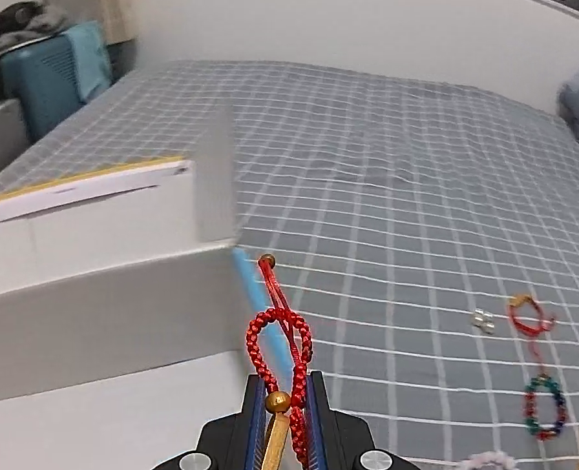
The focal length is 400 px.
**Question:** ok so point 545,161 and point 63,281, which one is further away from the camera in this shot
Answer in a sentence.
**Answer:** Point 545,161 is further.

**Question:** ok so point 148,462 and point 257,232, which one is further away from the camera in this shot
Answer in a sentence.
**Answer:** Point 257,232 is further.

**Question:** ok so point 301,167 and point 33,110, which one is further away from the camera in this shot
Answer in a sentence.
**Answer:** Point 33,110 is further.

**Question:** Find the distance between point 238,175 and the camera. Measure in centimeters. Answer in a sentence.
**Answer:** It's roughly 67.9 cm from the lens.

